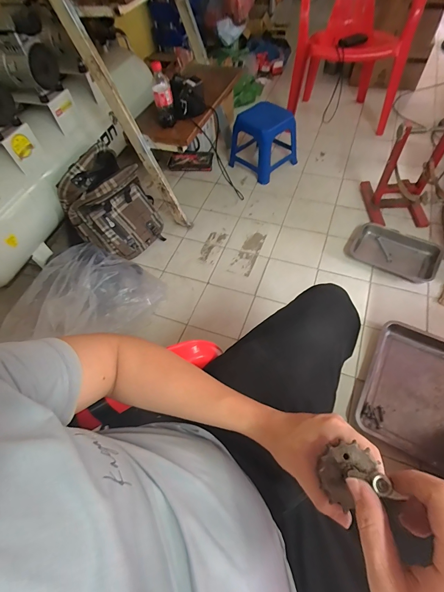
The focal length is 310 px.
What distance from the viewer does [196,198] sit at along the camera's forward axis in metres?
1.47

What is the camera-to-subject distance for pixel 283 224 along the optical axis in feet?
4.45

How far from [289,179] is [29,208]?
1109mm

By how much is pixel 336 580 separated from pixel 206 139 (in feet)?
5.46

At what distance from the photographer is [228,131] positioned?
164.7 centimetres

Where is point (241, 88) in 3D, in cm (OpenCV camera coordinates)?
(11.3, -119.3, 177.4)

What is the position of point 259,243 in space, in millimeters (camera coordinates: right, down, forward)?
(161, -224, 1310)

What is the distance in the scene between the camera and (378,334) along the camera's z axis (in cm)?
104.2

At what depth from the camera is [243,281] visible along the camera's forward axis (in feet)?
3.97

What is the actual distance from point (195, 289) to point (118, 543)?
3.335 feet

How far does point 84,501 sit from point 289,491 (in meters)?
0.28

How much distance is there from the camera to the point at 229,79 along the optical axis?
4.233 feet

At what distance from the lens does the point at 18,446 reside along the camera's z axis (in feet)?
0.67

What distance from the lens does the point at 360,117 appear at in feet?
5.66

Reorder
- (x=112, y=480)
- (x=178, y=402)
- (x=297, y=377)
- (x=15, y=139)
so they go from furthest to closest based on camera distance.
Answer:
(x=15, y=139) → (x=297, y=377) → (x=178, y=402) → (x=112, y=480)

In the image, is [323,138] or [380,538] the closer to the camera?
[380,538]

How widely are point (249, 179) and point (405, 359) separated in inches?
40.42

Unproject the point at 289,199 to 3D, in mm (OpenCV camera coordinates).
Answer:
(313, -449, 1441)

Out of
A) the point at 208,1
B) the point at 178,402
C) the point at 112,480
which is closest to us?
the point at 112,480

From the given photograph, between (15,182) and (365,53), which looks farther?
(365,53)

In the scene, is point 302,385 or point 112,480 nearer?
point 112,480

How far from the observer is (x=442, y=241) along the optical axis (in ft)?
4.08

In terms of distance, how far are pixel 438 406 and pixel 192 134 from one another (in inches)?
45.92
